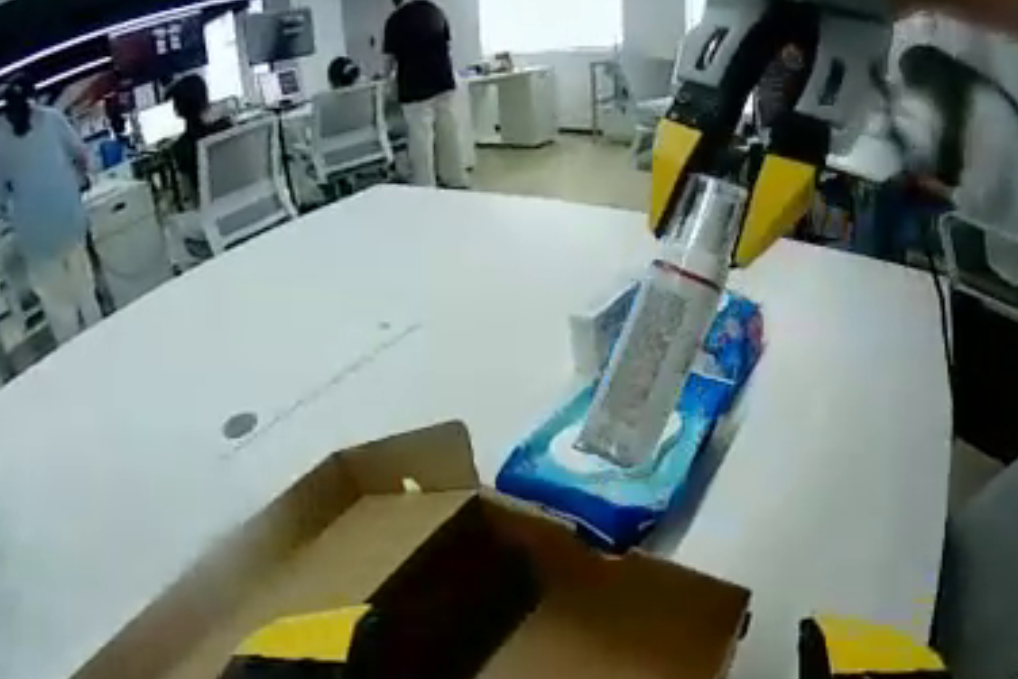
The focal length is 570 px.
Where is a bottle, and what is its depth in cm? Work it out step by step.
Position in the image: (667, 339)
Endpoints: (608, 460), (728, 181)
Span in the image = sqrt((728 - 608)^2 + (460 - 181)^2) = 304 px
True span: about 12.2 cm
Distance from the camera = focal length * true span / span in the image = 570 * 12.2 / 304 = 22.9 cm
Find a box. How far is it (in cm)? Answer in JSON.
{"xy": [429, 666], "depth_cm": 27.5}
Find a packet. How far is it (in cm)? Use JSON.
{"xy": [626, 490], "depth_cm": 36.6}
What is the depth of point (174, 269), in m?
2.331
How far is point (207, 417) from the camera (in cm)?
50.0
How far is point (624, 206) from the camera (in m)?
3.200
